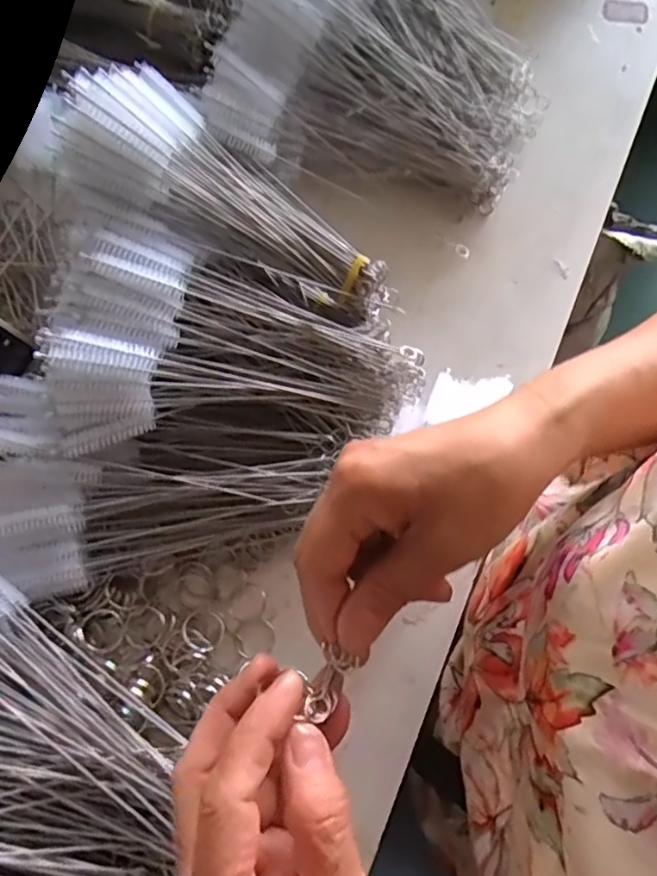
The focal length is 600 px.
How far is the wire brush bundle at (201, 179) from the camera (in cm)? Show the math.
Edge pixels: (62, 101), (382, 269)
True span ≈ 21.9 cm
Span in the image = sqrt((382 - 62)^2 + (269 - 101)^2) = 361 px
Depth = focal length * true span / span in the image = 600 * 21.9 / 361 = 36.4 cm
